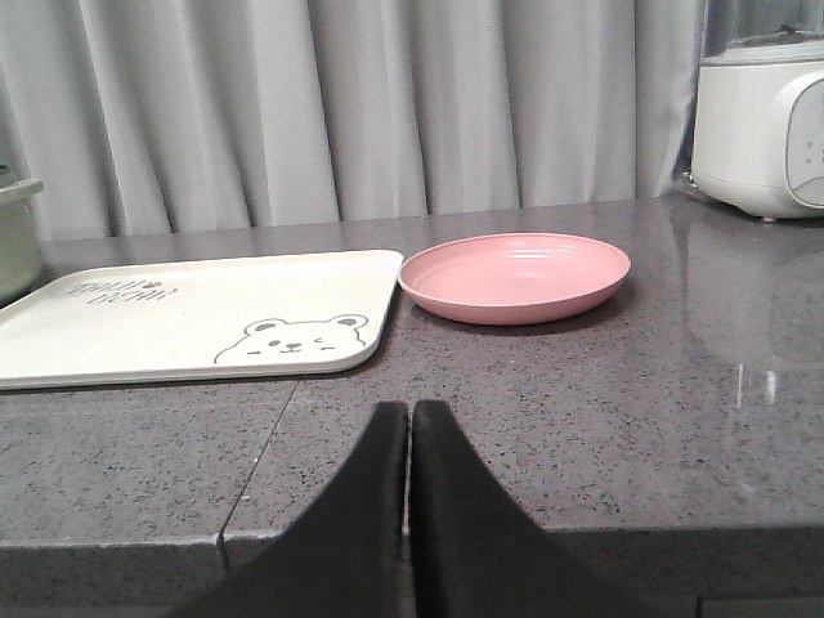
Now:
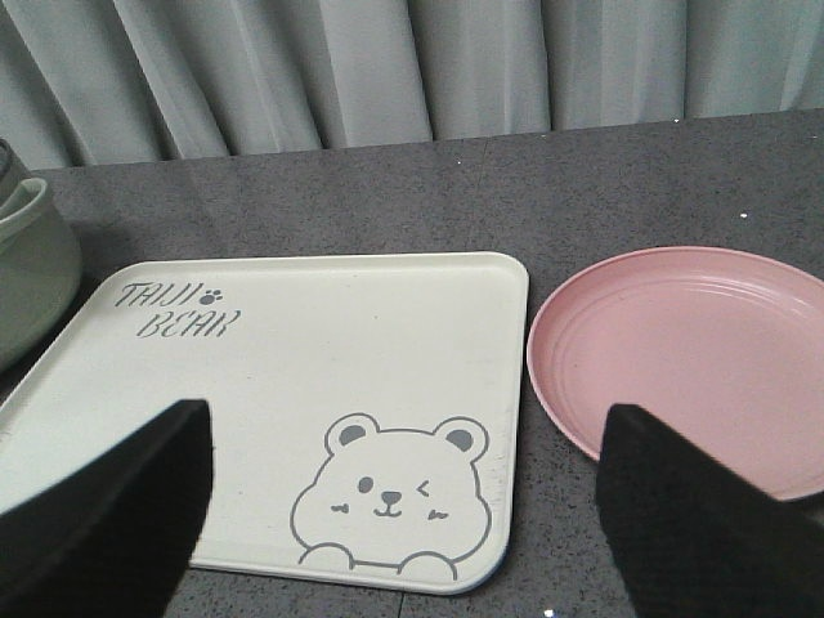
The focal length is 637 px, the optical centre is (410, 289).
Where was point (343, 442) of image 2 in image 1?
[258, 330]
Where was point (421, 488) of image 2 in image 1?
[316, 340]
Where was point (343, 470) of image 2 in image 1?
[257, 340]
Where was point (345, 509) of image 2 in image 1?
[258, 352]
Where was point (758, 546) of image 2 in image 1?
on the gripper
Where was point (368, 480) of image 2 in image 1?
[277, 341]
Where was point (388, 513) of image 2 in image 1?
[290, 351]
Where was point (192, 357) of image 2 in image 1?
[135, 308]
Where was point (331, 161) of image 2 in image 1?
[257, 233]
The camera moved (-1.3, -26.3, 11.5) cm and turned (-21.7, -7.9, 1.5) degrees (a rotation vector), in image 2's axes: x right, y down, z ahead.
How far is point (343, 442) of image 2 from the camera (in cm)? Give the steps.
Match in image 1: (258, 330)
Lens distortion: small
Corrected for the turn = (258, 330) rotated by (21.7, 7.9, -1.5) degrees = (342, 86)
Disparity in y = 86 - 442 = -356 px
Pixels from centre = 86 - 289 = -203 px
Depth = (focal length · move down - pixels from centre · move ahead) / disparity = (637 · (-26.3) - (-203) · 11.5) / (-356) = (-16753.1 - (-2334.5)) / (-356) = -14418.6 / (-356) = 40.5 cm
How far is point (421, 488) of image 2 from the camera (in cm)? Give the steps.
Match in image 1: (316, 340)
Lens distortion: small
Corrected for the turn = (316, 340) rotated by (21.7, 7.9, -1.5) degrees = (402, 95)
Disparity in y = 95 - 488 = -393 px
Pixels from centre = 95 - 289 = -194 px
Depth = (focal length · move down - pixels from centre · move ahead) / disparity = (637 · (-26.3) - (-194) · 11.5) / (-393) = (-16753.1 - (-2231)) / (-393) = -14522.1 / (-393) = 37.0 cm
